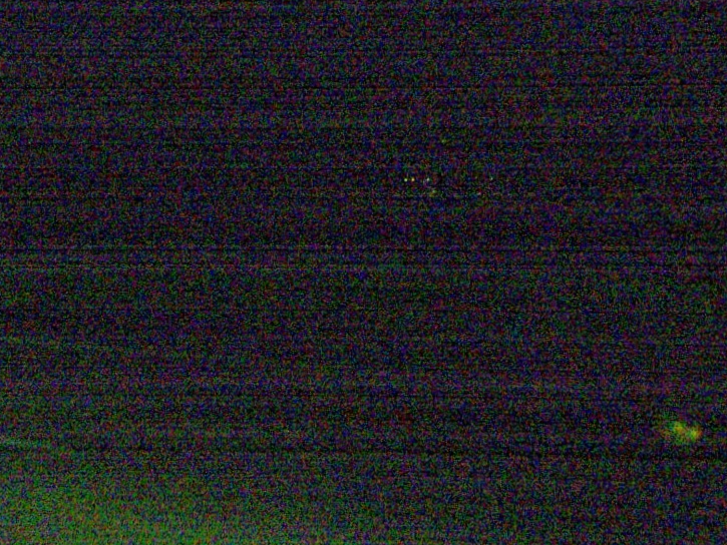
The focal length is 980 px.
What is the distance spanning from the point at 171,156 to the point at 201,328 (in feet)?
96.8

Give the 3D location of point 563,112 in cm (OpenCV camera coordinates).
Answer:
(509, -412, 2755)

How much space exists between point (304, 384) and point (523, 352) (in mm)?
3386

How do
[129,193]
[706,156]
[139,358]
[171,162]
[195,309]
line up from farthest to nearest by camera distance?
[129,193] > [171,162] > [706,156] > [195,309] > [139,358]

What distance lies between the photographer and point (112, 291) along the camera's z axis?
48.3 feet

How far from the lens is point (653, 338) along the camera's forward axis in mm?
12059

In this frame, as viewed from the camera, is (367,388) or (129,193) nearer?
(367,388)

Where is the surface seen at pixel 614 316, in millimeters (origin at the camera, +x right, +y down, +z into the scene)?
(2861, 469, 12629)

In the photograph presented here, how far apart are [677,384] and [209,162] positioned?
32076 millimetres

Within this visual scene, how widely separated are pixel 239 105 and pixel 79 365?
33.3m

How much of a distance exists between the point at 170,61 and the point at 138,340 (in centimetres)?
3142

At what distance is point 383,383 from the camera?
8996mm

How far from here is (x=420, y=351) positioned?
11.1 meters

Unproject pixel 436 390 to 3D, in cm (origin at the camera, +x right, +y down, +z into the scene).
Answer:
(57, 96, 881)

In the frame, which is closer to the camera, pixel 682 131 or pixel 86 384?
pixel 86 384

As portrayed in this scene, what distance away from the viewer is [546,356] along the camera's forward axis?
11.0 meters

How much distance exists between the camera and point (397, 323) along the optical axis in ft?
43.2

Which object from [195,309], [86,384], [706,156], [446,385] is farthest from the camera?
[706,156]

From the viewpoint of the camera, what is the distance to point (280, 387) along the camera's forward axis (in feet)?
28.3

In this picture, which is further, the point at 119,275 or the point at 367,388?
the point at 119,275

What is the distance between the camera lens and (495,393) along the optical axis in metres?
8.80

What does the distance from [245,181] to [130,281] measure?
2799cm

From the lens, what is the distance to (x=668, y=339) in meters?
12.1
